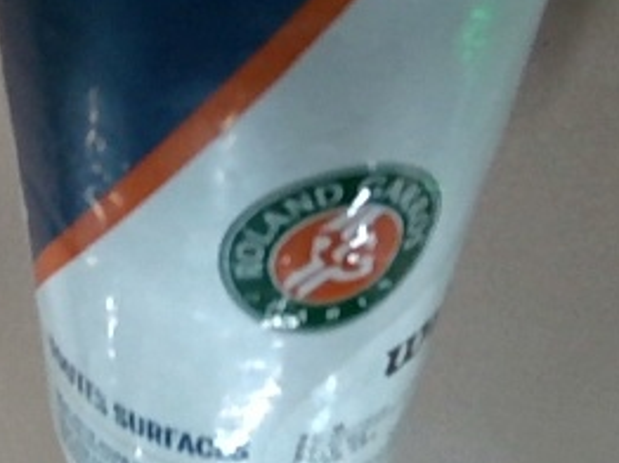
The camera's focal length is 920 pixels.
| camera-to-pixel (88, 114) distance | 0.102 m |
| pixel (301, 242) ↔ pixel (322, 22) distance | 0.031 m |
| pixel (322, 22) z distance from camera | 0.088 m |
